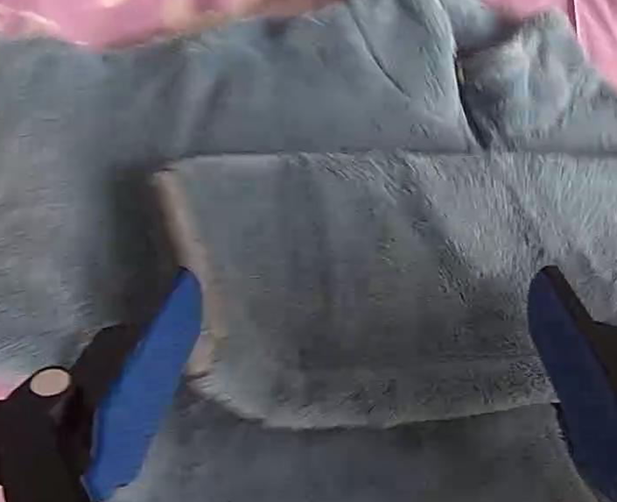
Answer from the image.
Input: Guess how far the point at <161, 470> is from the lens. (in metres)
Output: 0.139 m
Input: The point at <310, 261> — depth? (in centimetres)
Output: 18.3 cm
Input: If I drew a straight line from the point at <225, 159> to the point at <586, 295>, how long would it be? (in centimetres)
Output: 15.6 cm
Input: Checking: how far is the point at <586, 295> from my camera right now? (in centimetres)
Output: 20.5 cm
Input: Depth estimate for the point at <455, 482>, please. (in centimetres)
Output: 15.7 cm
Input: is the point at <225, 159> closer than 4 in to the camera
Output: no
